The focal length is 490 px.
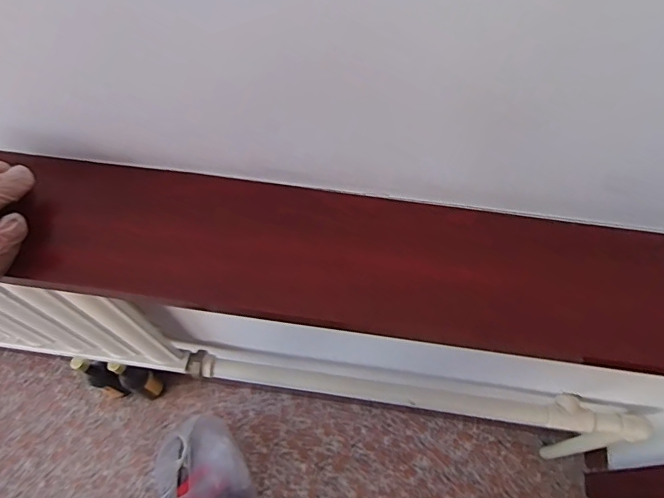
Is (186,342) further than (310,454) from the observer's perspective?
No

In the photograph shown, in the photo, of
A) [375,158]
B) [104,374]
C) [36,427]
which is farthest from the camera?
[36,427]

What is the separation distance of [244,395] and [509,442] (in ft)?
2.232

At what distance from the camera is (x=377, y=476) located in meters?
1.196

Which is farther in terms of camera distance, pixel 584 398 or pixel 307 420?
pixel 307 420

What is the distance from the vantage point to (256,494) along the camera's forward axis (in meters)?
1.152

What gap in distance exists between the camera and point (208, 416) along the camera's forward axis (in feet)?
4.019

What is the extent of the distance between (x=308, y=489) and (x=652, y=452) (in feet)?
2.447

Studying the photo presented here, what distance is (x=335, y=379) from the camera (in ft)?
3.121

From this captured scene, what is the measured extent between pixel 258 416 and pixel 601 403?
78.3 centimetres

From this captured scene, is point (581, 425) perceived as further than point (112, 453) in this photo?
No

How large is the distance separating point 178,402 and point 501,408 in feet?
2.643

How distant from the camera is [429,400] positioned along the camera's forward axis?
0.916 metres

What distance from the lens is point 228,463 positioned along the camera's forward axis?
1141 millimetres

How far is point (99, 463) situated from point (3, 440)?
0.813ft

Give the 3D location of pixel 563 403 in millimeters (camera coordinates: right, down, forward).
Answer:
(408, 273, 861)

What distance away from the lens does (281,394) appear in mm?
1283

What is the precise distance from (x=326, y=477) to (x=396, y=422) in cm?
21.8

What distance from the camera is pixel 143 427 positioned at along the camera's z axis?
123.6cm

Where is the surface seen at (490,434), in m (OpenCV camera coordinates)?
(0.396, 0.466, 1.223)

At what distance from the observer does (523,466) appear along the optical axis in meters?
1.208

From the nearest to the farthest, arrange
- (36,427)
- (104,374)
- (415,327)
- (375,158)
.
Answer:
(415,327)
(375,158)
(104,374)
(36,427)

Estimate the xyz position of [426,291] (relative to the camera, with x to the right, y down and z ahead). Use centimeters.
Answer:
(7.5, 3.3, 38.3)
